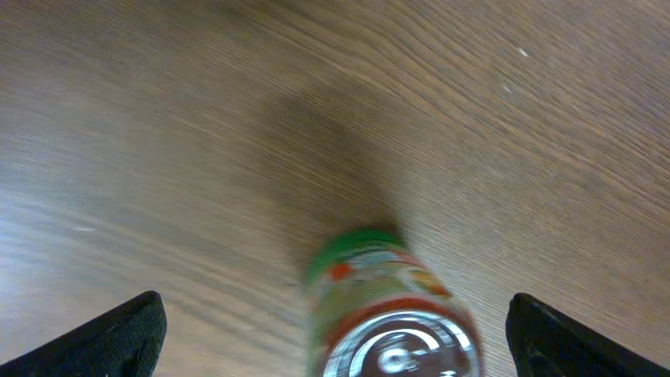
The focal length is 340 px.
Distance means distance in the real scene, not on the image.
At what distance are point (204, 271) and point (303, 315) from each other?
0.204 feet

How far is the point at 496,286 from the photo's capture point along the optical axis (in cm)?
20.8

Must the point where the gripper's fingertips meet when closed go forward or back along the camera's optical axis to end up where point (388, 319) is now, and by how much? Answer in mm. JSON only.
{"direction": "forward", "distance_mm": 19}

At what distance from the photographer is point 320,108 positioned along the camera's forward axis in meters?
0.184

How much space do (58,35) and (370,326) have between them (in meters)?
0.202

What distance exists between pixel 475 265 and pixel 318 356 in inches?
5.05

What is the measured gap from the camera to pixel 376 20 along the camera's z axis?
7.12 inches

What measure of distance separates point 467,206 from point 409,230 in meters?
0.037

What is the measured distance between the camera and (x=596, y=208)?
20.6 cm

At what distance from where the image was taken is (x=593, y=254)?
0.211 m

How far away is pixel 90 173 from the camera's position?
7.04 inches

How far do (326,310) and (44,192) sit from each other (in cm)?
16.4

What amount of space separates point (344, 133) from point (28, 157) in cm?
16.6

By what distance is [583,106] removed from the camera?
0.647 feet

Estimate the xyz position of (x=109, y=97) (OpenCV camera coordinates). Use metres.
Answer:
(-0.115, -0.046, 0.175)

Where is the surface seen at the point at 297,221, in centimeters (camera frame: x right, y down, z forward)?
(-1.9, 1.9, 19.2)

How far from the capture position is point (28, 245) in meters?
0.181

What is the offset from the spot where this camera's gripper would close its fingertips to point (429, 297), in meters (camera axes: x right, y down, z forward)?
(0.034, 0.003, 0.022)

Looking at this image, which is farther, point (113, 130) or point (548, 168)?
point (548, 168)

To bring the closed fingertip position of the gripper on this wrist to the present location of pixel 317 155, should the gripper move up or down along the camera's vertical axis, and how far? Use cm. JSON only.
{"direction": "up", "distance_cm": 5.2}

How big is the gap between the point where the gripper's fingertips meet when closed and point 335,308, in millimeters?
32

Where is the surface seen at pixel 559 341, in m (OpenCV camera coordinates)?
(0.049, 0.033, 0.073)

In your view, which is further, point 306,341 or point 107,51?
point 306,341

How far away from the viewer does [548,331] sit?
0.077 meters

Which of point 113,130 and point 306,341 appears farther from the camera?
point 306,341
